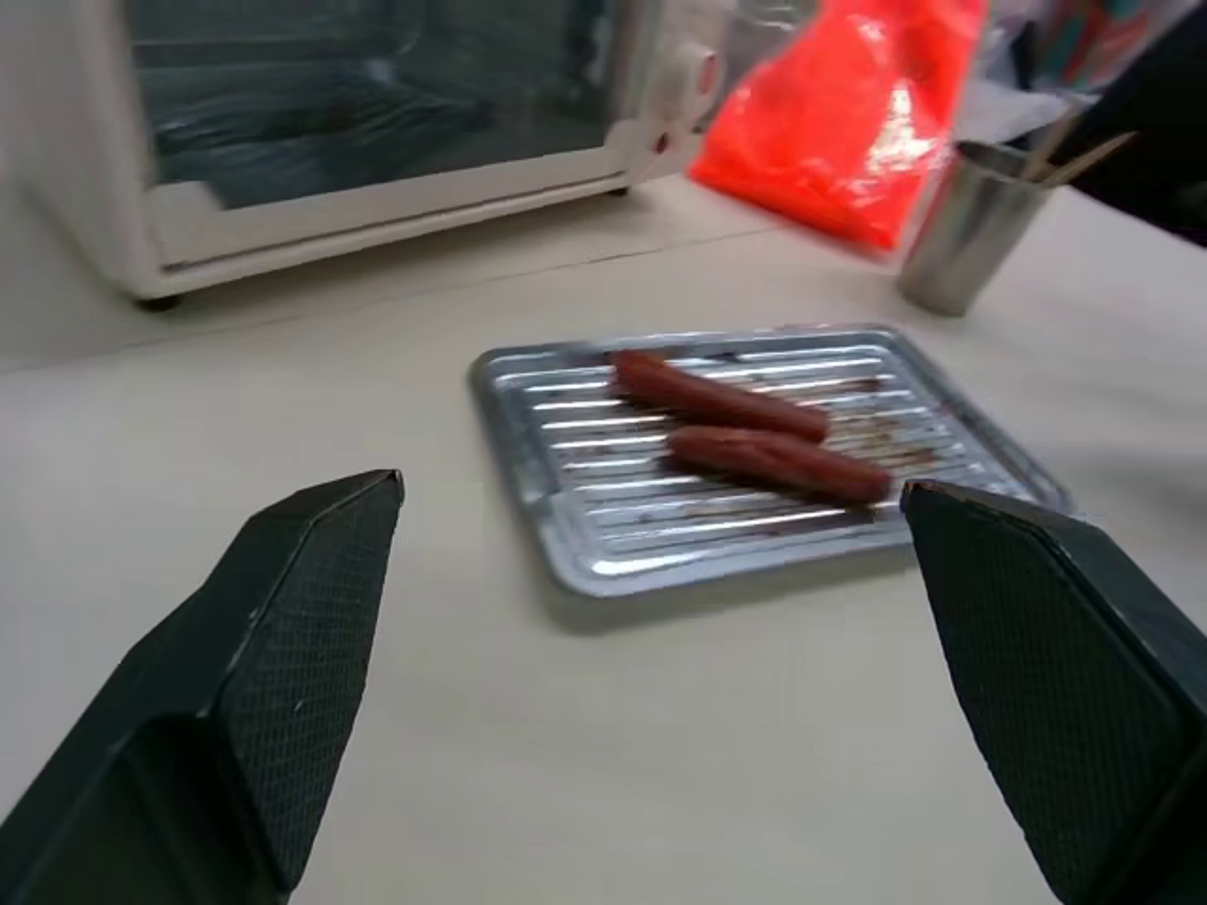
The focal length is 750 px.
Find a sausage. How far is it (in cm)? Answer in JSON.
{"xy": [647, 378], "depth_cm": 30.1}
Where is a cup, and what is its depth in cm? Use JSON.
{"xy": [983, 212], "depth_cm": 38.0}
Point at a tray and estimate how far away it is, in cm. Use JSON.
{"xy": [627, 523], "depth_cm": 25.0}
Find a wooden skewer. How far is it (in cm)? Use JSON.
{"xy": [1058, 180], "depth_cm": 37.9}
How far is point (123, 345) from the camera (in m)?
0.284
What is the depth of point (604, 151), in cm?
39.7
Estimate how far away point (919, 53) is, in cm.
48.2
